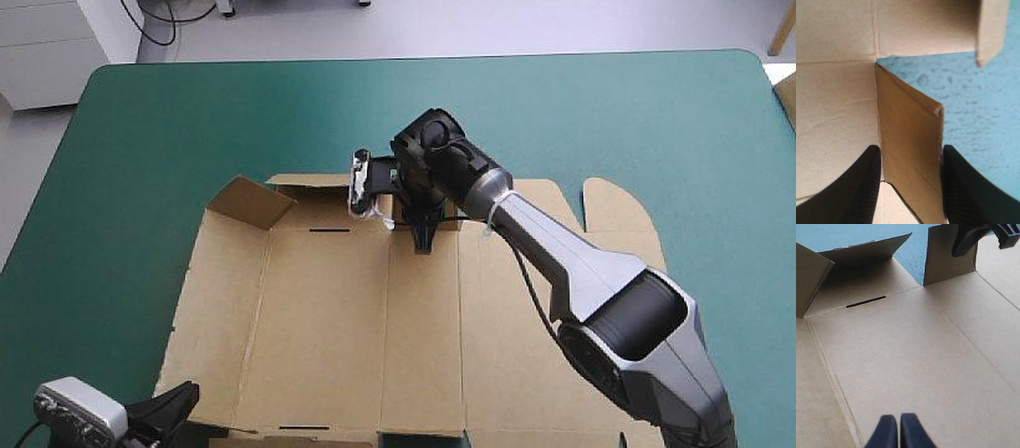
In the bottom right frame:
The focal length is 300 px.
TCP correction for the low wall strip @ (863, 251): 1.8 inches to the left, then 2.3 inches up.
remaining TCP advance to the low wall strip @ (863, 251): 14.7 inches.
